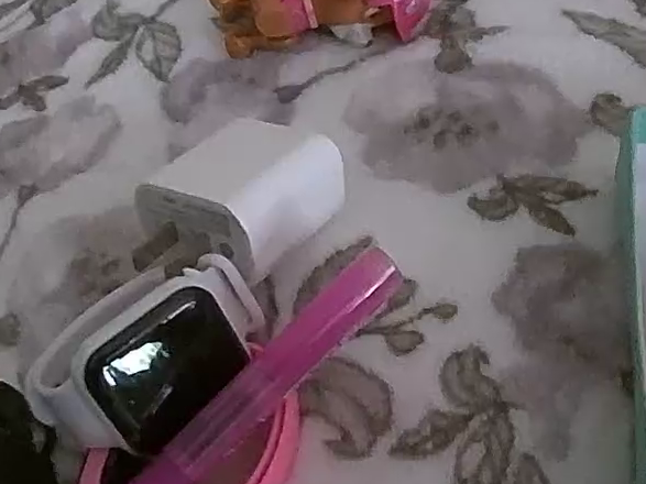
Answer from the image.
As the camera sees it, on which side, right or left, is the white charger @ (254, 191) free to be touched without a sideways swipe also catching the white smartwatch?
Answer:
Right
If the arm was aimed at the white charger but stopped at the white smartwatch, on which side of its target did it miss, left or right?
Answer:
Left
